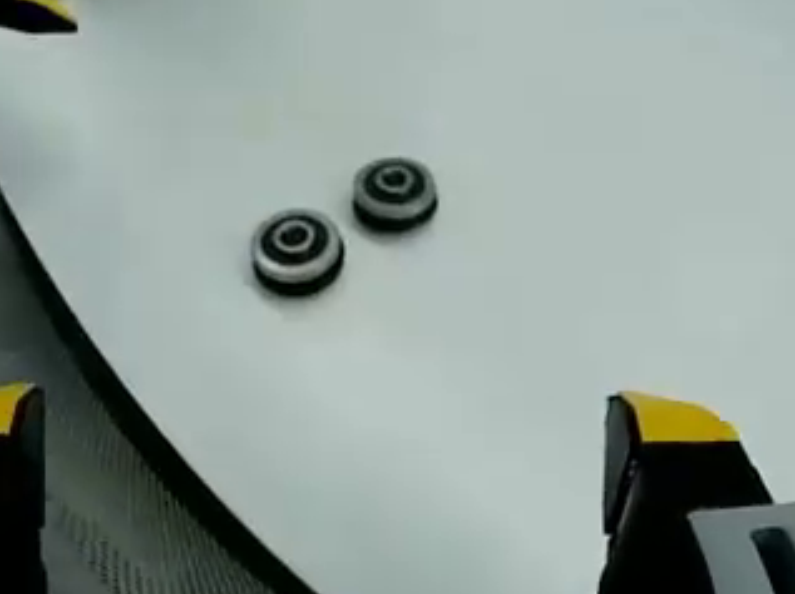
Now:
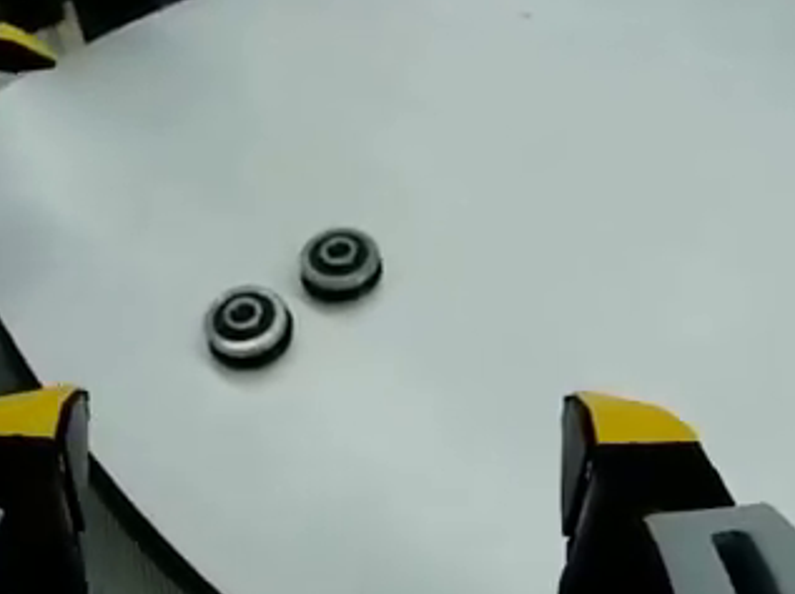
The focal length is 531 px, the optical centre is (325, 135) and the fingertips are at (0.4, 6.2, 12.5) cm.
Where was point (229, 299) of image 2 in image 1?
[279, 221]
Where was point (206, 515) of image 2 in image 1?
[242, 452]
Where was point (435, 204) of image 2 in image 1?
[488, 143]
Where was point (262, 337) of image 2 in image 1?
[311, 263]
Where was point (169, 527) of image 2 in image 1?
[200, 464]
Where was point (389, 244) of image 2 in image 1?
[441, 178]
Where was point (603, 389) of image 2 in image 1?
[646, 389]
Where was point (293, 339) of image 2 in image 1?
[344, 268]
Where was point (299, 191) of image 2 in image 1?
[348, 120]
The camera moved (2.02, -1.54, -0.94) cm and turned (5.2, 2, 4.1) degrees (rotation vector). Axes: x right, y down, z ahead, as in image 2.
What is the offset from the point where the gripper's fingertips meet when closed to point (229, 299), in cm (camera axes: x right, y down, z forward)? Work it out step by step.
Match in image 1: (279, 221)
Lens distortion: too large to triangulate
Depth ≈ 25.5 cm
Right of the camera ≈ -4.8 cm
Down from the camera ≈ 8.2 cm
From the fingertips = (right, down, depth) − fingertips = (-4.8, 8.2, 25.5) − (0.4, 6.2, 12.5) = (-5.2, 2.0, 13.0) cm
Would the fingertips close on that exact spot? no
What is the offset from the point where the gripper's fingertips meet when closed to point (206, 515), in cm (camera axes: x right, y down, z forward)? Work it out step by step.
Match in image 1: (242, 452)
Lens distortion: too large to triangulate
Depth ≈ 17.4 cm
Right of the camera ≈ -4.9 cm
Down from the camera ≈ 15.6 cm
From the fingertips = (right, down, depth) − fingertips = (-4.9, 15.6, 17.4) − (0.4, 6.2, 12.5) = (-5.3, 9.4, 4.9) cm
Would the fingertips close on that exact spot? no
